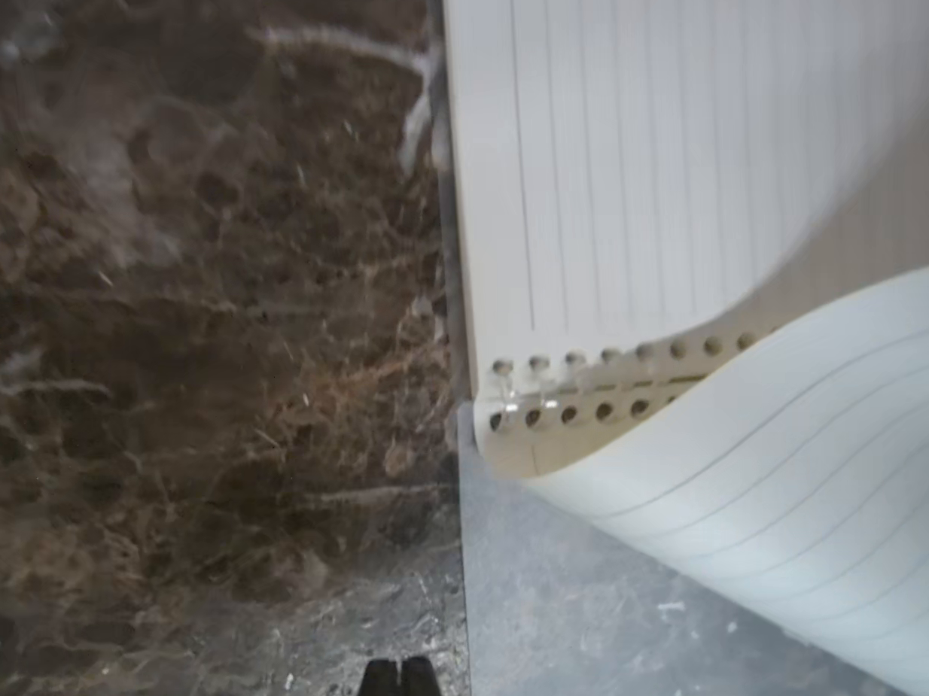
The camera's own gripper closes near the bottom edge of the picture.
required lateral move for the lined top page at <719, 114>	right
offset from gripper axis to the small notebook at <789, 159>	right: 4.2in, up: 3.2in
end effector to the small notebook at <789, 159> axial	3.5in
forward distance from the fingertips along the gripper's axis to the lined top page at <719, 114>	3.6in
